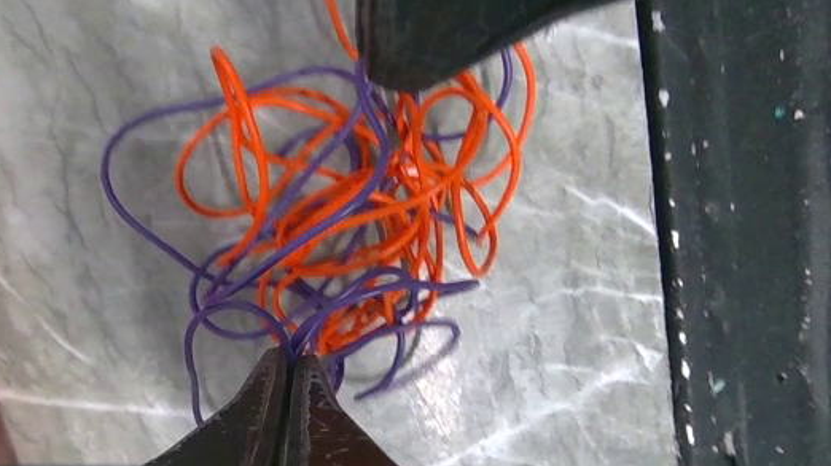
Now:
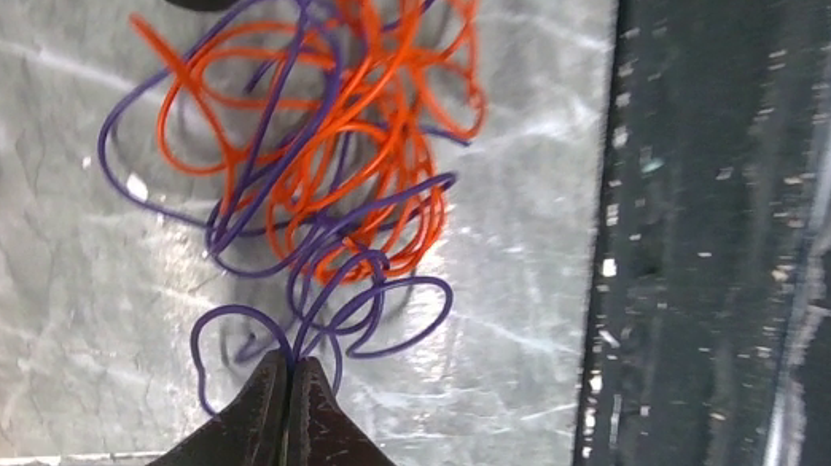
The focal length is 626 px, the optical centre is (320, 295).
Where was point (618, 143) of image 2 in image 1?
[685, 376]
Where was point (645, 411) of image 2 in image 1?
out of view
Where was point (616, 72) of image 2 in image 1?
[673, 318]
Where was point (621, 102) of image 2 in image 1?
[682, 342]
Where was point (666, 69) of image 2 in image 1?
[715, 307]
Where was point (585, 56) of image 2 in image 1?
[643, 311]
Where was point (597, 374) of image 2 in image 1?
out of view
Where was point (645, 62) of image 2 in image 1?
[696, 306]
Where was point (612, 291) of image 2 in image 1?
out of view
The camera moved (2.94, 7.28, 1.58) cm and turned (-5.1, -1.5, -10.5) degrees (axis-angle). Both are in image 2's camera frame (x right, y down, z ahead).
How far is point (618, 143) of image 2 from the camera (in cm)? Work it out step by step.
In image 1: (685, 376)
Lens distortion: small
With the camera's turn undone = (685, 376) rotated by (5.1, 1.5, 10.5) degrees = (687, 388)
Disparity in y = 388 - 143 = 245 px
Pixels from centre = 388 - 295 = 93 px
Depth = (focal length × move down - pixels from centre × move ahead) / disparity = (626 × 7.28 - 93 × 1.58) / 245 = (4557.28 - 146.94) / 245 = 4410.34 / 245 = 18.0 cm
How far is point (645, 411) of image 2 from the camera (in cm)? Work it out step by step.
In image 1: out of view, so can't triangulate
Estimated depth ≈ 20.3 cm
